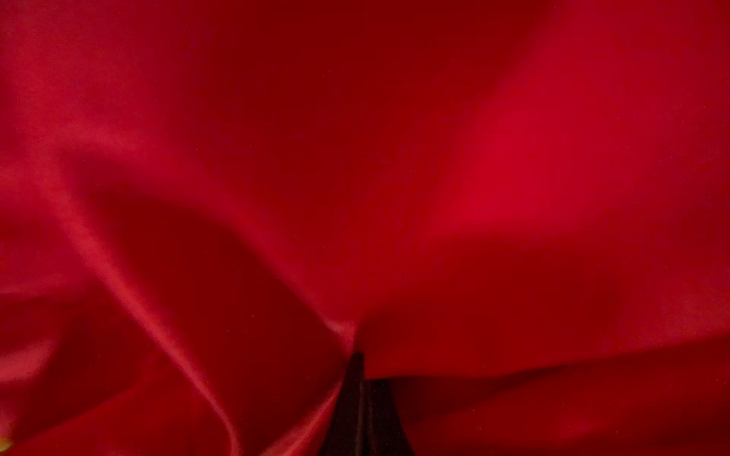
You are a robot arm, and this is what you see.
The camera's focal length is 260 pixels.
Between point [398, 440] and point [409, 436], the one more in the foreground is point [398, 440].
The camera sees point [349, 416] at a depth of 6.5 cm.
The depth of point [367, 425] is 6.8 cm.
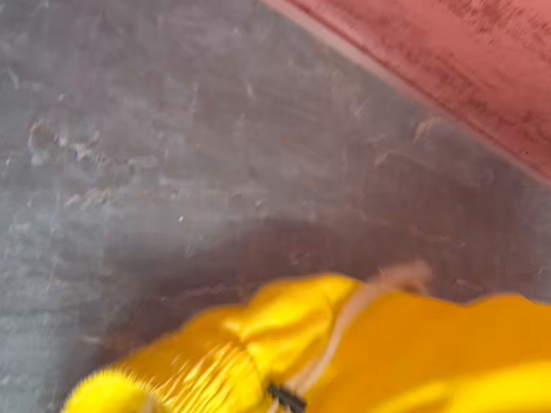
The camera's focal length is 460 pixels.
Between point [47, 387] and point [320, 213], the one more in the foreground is point [47, 387].
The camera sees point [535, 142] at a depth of 51.0 cm.
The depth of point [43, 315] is 31.2 cm.
